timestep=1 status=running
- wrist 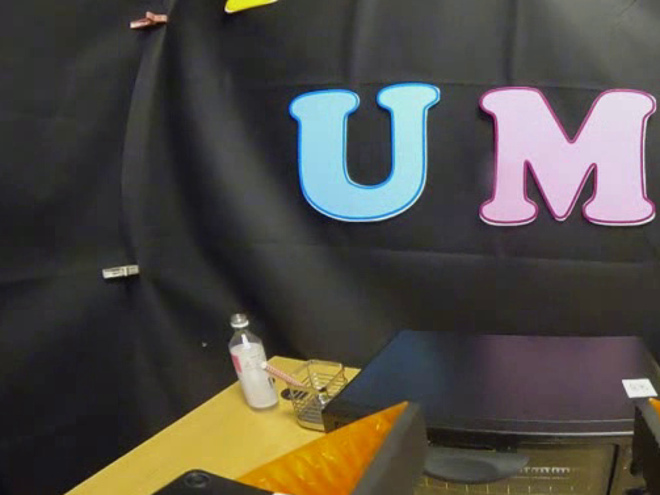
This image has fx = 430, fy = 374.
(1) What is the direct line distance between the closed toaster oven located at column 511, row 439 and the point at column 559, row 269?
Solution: 0.565 metres
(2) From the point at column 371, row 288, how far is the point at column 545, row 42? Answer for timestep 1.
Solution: 0.686 metres
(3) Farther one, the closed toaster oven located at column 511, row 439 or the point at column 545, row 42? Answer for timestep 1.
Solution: the point at column 545, row 42
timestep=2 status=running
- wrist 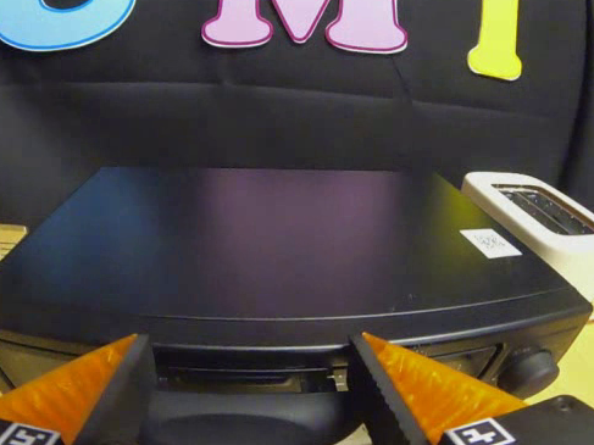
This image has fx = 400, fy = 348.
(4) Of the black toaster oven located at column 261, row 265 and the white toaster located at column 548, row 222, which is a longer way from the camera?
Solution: the white toaster
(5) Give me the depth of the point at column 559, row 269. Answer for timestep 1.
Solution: 0.744 metres
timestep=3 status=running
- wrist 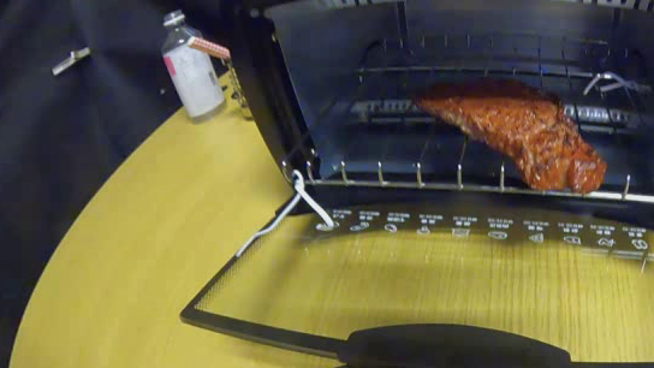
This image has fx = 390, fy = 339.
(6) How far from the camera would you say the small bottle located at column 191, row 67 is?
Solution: 0.486 metres
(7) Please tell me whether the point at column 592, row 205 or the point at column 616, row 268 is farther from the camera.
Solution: the point at column 592, row 205
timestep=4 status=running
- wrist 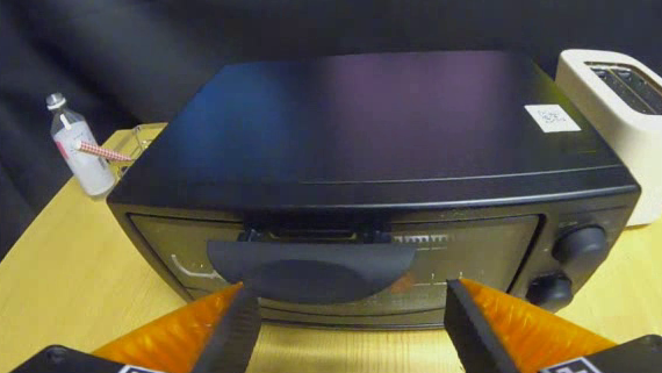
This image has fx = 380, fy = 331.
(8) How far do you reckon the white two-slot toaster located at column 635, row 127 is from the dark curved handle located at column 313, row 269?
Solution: 0.307 metres
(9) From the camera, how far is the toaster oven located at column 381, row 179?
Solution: 0.195 metres
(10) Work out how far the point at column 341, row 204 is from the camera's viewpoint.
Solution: 0.184 metres
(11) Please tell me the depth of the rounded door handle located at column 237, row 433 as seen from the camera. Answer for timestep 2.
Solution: 0.126 metres
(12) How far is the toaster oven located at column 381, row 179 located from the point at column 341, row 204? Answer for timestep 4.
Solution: 0.027 metres
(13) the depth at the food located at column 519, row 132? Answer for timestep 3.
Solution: 0.182 metres
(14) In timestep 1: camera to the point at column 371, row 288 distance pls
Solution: 0.900 metres
